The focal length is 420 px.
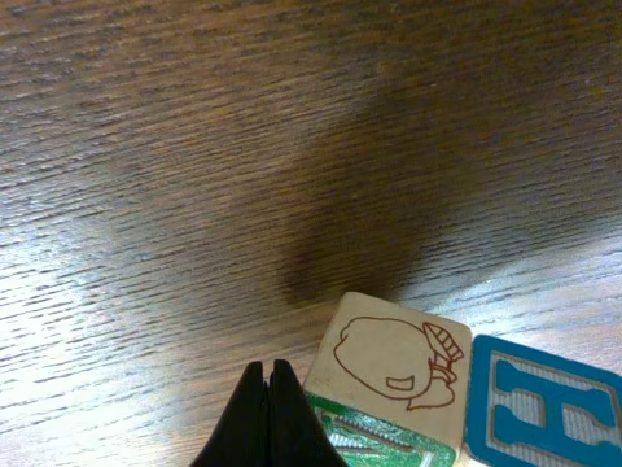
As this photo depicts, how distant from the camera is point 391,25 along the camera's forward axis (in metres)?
0.069

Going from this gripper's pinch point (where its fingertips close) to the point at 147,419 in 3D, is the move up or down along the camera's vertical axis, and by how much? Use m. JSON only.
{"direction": "down", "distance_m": 0.022}

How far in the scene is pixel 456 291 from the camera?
0.366 ft

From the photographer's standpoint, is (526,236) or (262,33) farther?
(526,236)

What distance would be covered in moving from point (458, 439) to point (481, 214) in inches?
1.84

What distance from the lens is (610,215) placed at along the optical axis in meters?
0.105

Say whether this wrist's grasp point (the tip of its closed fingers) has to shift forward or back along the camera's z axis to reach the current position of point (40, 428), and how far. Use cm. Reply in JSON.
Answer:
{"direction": "forward", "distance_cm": 2.2}

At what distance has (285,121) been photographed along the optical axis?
0.246 ft

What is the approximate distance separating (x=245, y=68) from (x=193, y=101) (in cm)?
1.0

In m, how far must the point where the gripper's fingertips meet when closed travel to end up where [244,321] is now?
0.017

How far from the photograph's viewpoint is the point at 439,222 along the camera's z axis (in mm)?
96

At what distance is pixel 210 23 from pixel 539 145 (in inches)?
2.68

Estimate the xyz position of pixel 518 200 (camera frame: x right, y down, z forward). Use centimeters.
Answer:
(4.6, -0.7, 9.7)

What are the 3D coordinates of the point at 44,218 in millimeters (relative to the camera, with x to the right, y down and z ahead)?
(-52, -3, 77)

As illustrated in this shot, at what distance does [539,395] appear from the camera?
0.087m

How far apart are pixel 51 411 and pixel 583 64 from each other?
0.151 metres

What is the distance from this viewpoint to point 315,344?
11.4 centimetres

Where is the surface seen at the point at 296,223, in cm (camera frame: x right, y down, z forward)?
(-0.3, -0.2, 8.9)

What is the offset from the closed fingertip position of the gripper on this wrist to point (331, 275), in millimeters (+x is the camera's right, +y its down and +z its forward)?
(14, -24, 5)

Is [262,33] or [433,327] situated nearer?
[262,33]

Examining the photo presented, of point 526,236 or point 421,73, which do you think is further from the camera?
point 526,236

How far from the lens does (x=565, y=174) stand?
94 mm

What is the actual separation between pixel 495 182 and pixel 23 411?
0.445 ft

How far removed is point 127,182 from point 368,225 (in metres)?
0.050

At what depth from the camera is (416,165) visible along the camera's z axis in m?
0.086
